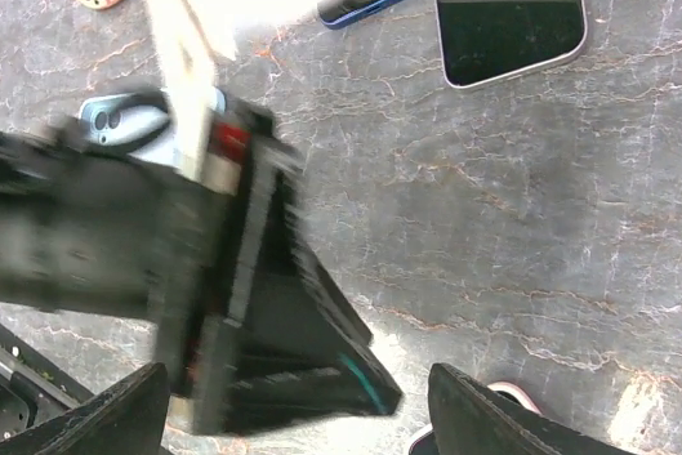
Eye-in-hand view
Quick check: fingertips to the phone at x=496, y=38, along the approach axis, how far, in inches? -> Approximately 7.9 in.
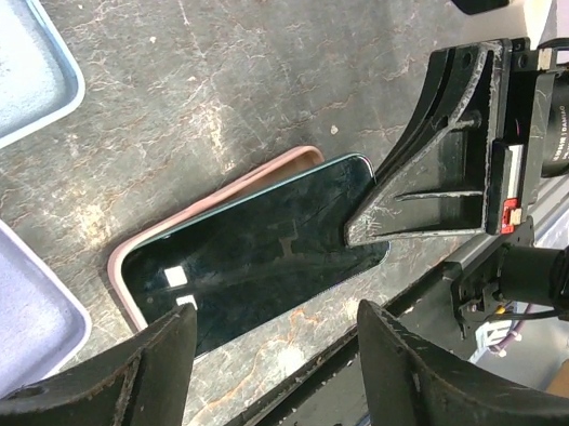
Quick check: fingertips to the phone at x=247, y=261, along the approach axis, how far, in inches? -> Approximately 2.5 in.
